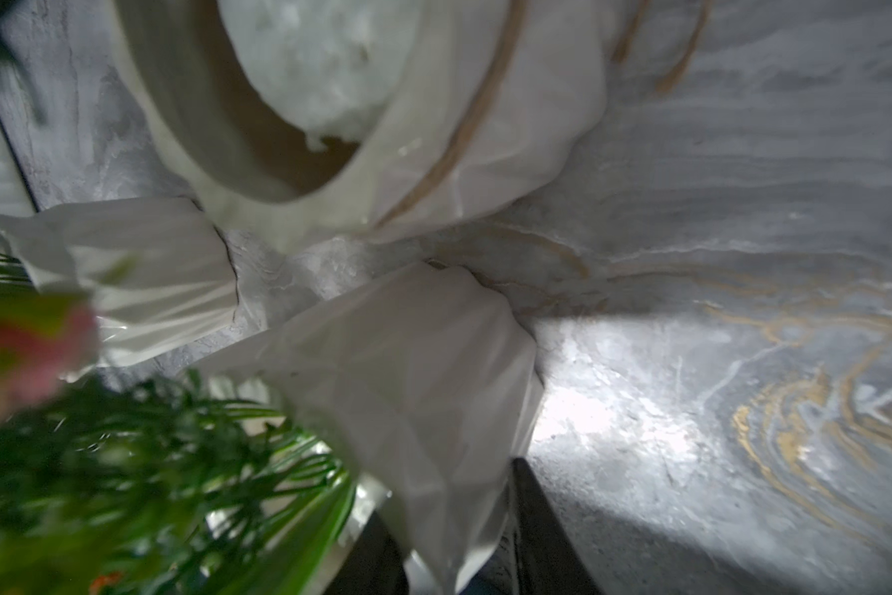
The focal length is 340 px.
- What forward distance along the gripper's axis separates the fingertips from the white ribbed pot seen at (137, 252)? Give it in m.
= 0.102
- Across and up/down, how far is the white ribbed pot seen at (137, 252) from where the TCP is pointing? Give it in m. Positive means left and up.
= [0.174, 0.025]
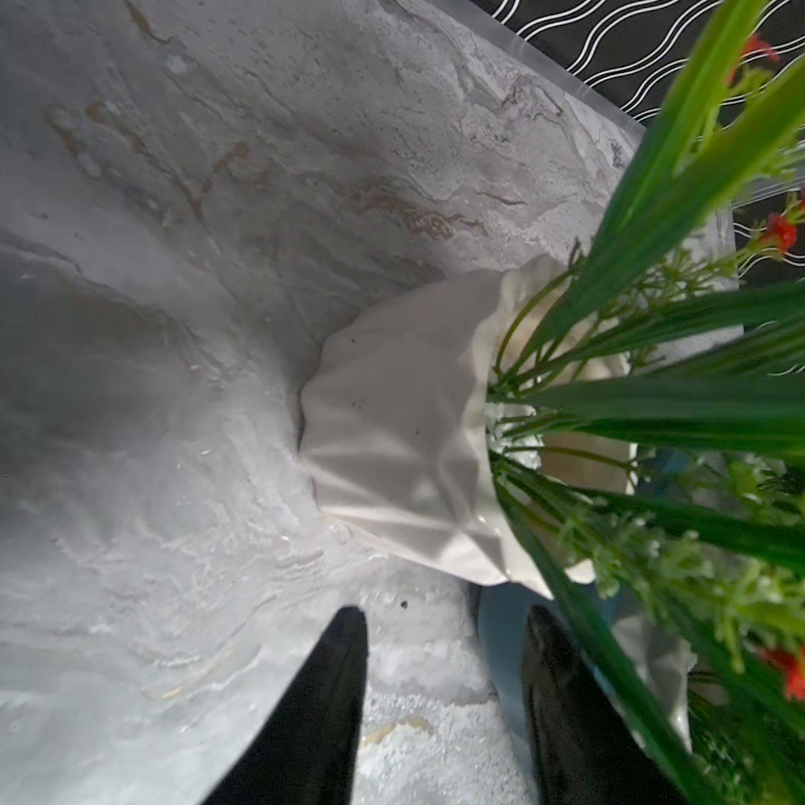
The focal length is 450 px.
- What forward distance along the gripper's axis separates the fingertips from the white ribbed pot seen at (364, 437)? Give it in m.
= 0.047
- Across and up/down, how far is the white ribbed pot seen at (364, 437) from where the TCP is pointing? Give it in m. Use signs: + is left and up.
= [0.024, 0.017]
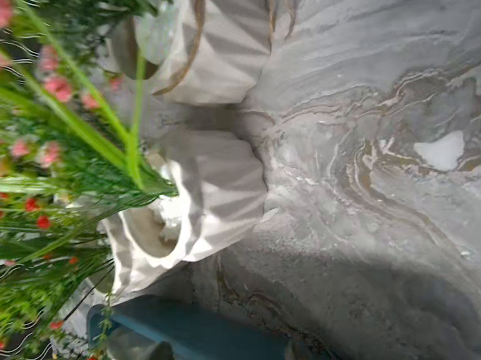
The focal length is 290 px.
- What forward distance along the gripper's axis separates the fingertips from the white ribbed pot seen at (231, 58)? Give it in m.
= 0.133
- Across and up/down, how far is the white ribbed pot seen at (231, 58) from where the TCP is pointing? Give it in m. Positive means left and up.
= [0.002, 0.081]
